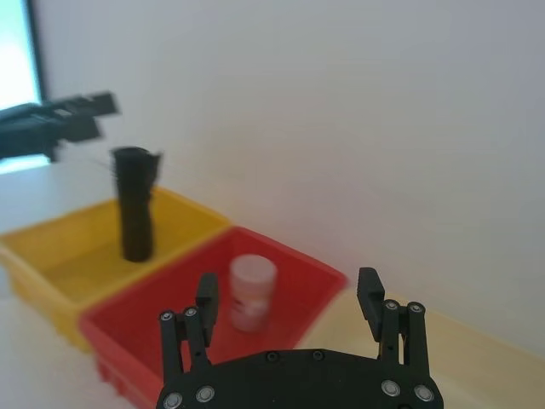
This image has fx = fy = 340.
Figure out the length of the pink-lidded jar. In cm, please. Tell me briefly. Answer: Somewhere around 8.5 cm.
Planning a pinch grasp on the pink-lidded jar: how wide is it (cm)? Answer in a sentence. Answer: I'd say 4.3 cm.
